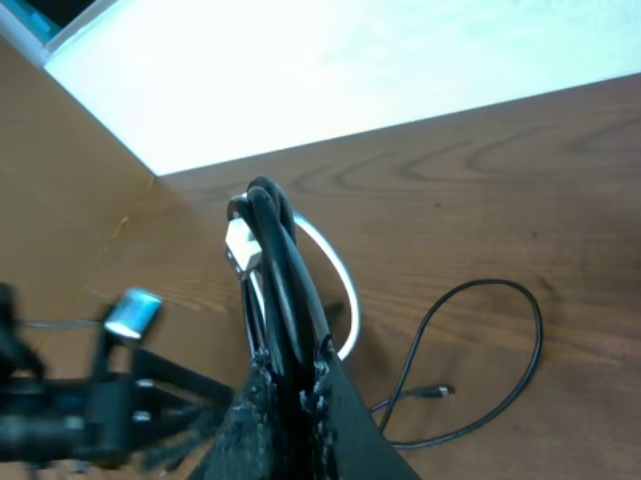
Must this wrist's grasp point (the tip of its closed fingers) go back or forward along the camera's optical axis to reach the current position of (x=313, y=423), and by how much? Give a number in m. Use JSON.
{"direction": "back", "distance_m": 0.025}

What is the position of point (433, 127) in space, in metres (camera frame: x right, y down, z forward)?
(0.160, -0.162, 0.636)

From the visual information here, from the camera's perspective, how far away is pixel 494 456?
350 millimetres

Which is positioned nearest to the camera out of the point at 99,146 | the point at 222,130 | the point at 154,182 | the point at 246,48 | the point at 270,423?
the point at 270,423

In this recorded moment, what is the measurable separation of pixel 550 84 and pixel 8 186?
950 millimetres

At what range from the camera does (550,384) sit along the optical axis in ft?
1.19

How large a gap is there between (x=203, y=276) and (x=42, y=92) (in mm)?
571

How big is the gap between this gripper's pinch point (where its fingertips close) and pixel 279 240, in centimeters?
3.6

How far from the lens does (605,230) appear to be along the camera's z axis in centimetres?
41.9

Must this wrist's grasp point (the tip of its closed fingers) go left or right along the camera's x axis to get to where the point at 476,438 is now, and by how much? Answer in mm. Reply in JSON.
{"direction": "right", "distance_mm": 135}

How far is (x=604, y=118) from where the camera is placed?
0.50 m

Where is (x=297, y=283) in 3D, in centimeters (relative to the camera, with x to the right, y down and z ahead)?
(-0.6, 1.0, 9.9)

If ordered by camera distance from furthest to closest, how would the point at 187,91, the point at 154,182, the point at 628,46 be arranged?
the point at 154,182
the point at 187,91
the point at 628,46

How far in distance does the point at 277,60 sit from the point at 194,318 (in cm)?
41.7

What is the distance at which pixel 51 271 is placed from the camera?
34.59 inches

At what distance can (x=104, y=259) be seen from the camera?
0.95 m

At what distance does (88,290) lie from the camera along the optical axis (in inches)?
35.35

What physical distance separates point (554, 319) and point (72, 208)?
0.93 meters

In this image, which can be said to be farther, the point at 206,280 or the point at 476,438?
the point at 206,280

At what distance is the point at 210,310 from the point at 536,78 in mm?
535

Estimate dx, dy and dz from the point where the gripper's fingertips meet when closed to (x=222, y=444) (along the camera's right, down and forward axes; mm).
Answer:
(-6, -3, -30)

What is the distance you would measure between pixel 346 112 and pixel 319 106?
45 millimetres

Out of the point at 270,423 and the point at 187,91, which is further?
the point at 187,91

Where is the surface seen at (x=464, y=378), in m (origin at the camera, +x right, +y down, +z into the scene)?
(0.127, 0.123, 0.398)

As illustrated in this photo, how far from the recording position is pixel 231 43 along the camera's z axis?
26.16 inches

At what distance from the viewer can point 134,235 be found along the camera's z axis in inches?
37.26

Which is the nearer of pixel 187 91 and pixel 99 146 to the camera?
pixel 187 91
